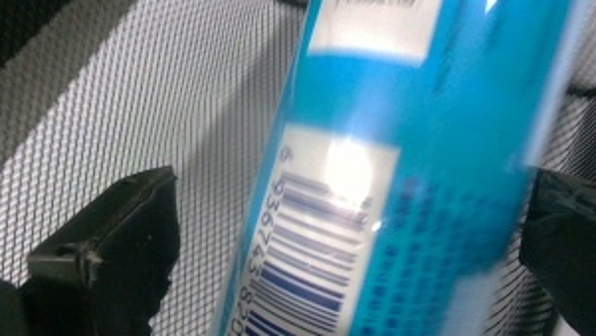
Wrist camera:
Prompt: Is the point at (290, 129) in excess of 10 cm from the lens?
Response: No

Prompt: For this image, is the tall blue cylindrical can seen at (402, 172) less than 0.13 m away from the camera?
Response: Yes

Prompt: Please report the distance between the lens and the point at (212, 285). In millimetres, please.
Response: 198 mm

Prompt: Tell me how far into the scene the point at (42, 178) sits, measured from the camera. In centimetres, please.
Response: 23.8 cm

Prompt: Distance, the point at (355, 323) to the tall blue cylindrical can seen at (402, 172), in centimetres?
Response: 3.0 cm

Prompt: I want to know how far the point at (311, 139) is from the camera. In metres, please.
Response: 0.088 m

